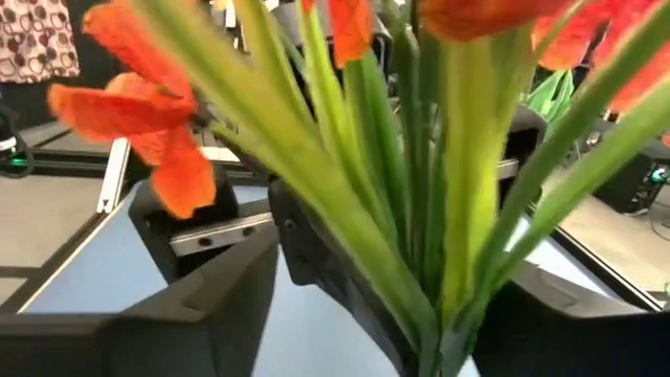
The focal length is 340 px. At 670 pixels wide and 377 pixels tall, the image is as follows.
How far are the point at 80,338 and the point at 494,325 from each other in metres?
0.077

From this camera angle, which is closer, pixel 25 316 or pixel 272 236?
pixel 25 316

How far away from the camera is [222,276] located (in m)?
0.070

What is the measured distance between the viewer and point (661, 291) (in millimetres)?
1825

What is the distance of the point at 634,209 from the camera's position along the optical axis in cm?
261.5

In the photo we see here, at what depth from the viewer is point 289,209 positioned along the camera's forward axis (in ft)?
0.426

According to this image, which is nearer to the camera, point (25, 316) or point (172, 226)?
point (25, 316)

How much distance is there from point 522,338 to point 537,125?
4.49 inches

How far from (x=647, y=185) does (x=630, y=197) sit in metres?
0.129

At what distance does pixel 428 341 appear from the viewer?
7.6cm

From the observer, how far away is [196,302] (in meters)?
0.060

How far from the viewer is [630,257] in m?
2.108

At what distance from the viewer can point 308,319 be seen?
0.368 metres

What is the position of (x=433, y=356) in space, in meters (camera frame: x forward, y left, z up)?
(0.079, -0.023, -0.040)

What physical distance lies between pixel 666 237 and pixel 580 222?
22.33 inches

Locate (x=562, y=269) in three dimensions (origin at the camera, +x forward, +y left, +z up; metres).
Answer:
(0.507, -0.345, -0.127)

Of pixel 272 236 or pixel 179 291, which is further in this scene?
pixel 272 236
